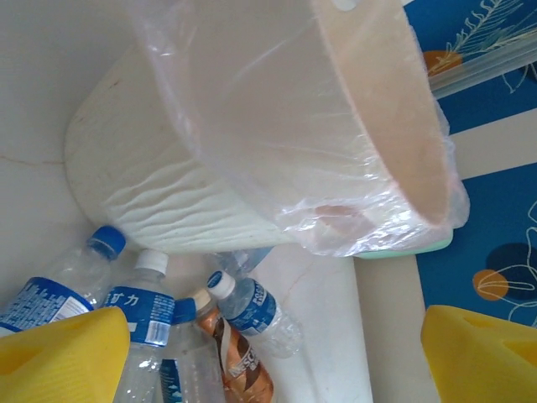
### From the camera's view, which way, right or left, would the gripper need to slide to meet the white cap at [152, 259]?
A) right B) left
B

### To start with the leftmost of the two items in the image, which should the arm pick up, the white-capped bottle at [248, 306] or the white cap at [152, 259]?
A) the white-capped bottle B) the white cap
B

